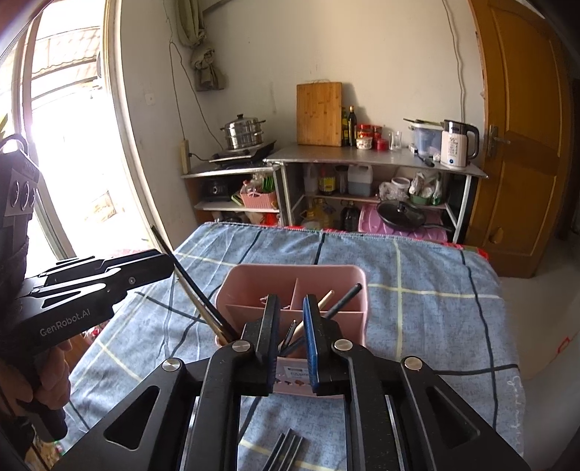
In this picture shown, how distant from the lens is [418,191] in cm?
126.2

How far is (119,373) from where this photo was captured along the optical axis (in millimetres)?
255

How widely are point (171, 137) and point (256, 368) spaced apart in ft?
5.187

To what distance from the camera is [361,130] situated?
1287 mm

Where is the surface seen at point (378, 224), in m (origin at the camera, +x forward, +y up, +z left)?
(1.256, 0.070, -0.517)

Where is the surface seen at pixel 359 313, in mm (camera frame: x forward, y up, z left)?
(200, -74, -66)

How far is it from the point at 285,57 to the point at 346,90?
1.589 feet

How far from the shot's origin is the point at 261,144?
4.395 feet

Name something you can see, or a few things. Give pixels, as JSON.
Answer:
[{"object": "dark stick", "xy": [344, 300]}, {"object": "pale stick", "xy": [325, 299]}]

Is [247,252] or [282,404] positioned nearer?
[282,404]

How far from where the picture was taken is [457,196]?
3.632 ft

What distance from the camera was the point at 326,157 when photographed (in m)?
1.150

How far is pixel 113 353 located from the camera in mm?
287

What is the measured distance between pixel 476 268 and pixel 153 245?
1.771 meters

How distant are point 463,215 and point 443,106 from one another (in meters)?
0.720

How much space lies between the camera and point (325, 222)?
160.3 cm

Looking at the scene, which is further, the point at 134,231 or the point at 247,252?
the point at 134,231
